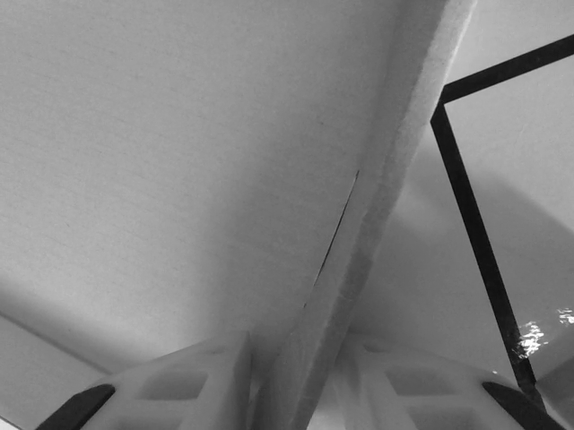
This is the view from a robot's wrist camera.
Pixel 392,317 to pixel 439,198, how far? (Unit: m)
0.031 m
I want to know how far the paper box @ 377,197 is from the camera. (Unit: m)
0.079 m
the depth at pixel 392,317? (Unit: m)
0.086 m
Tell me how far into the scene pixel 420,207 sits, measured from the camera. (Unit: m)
0.082 m
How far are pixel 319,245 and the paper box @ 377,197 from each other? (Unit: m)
0.019 m
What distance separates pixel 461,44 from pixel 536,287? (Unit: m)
0.056 m
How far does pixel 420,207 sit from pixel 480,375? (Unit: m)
0.036 m
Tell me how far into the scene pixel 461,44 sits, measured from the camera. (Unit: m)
0.077 m
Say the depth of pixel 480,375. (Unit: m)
0.065 m
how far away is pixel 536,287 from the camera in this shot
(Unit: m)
0.078 m
